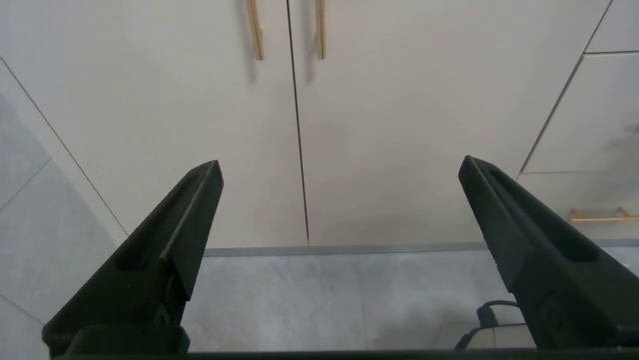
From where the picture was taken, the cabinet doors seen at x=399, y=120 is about 18.4 inches away.
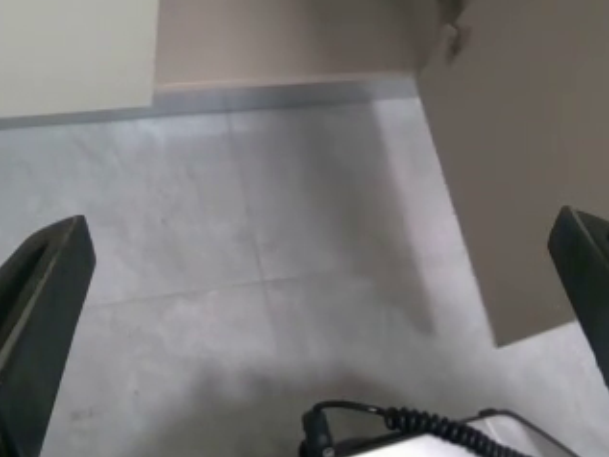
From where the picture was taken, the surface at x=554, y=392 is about 35.6 inches away.
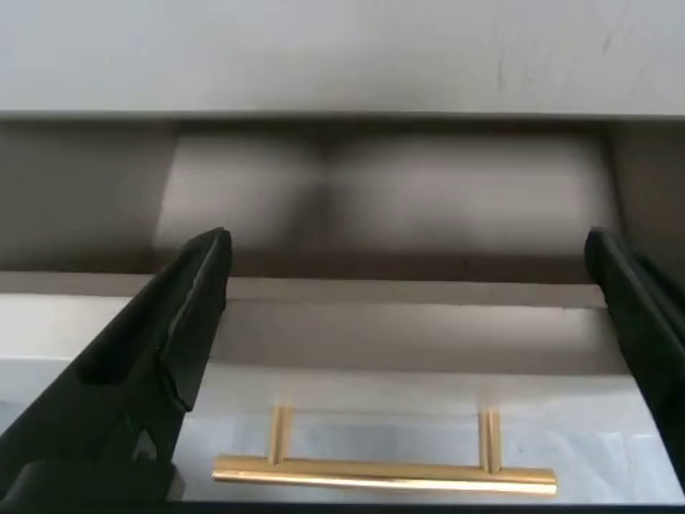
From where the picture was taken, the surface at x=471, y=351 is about 4.4 inches away.
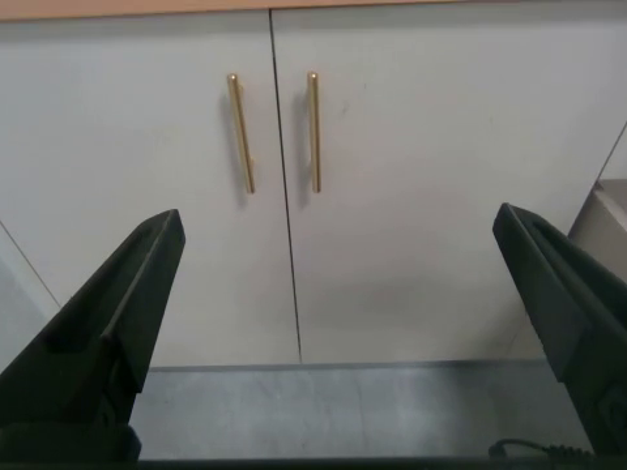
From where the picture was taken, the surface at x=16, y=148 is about 18.6 inches away.
